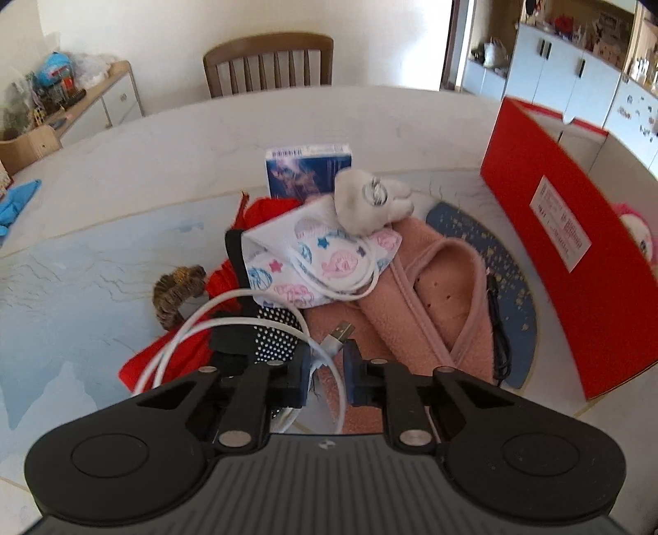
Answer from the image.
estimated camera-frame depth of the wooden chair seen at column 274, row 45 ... 82.7 cm.
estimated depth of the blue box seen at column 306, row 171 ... 25.5 cm.
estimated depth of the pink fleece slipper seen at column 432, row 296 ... 19.6 cm.
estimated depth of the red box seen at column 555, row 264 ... 20.4 cm.
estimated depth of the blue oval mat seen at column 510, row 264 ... 24.6 cm.
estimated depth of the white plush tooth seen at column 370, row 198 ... 20.1 cm.
